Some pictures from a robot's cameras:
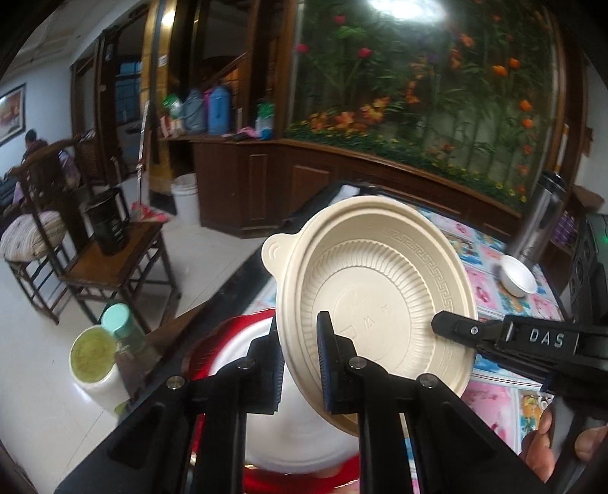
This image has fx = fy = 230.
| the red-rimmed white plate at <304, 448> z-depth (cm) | 16.8 |
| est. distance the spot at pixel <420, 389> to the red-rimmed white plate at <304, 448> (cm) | 17.6 |
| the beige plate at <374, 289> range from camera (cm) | 16.4 |
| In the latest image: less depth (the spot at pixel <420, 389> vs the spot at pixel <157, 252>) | spot at pixel <420, 389> |
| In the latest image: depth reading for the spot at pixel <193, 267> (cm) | 139.3 |
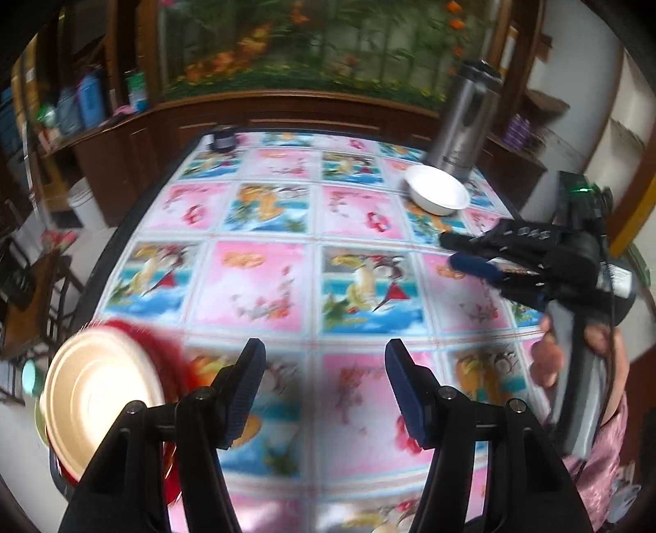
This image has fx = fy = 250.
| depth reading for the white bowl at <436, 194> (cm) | 44.0 |
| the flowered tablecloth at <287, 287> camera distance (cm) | 28.3 |
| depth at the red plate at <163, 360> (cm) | 21.2 |
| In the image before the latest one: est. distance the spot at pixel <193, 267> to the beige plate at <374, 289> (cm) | 143.5 |
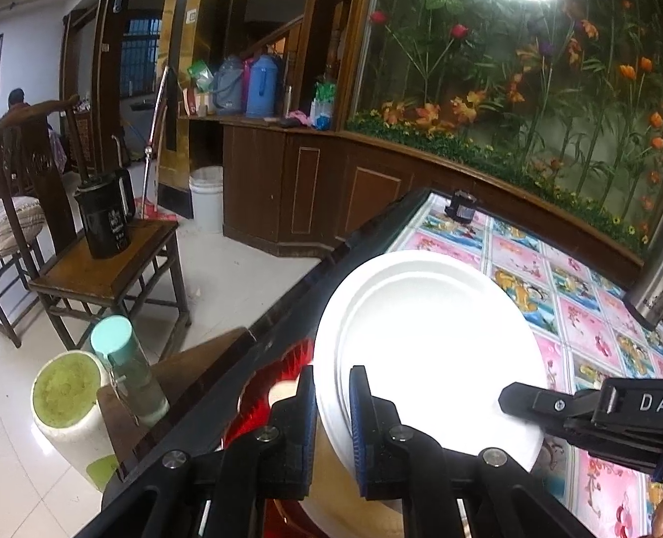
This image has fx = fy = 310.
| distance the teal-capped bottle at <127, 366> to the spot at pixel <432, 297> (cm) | 35.8 |
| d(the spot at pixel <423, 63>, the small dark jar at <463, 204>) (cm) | 97.2 |
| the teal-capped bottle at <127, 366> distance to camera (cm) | 30.7 |
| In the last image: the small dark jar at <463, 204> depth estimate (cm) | 57.2 |
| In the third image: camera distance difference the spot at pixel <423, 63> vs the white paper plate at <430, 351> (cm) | 94.5 |
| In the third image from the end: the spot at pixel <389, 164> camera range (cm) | 116.7 |
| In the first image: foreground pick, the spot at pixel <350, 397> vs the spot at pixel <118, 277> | spot at pixel <350, 397> |
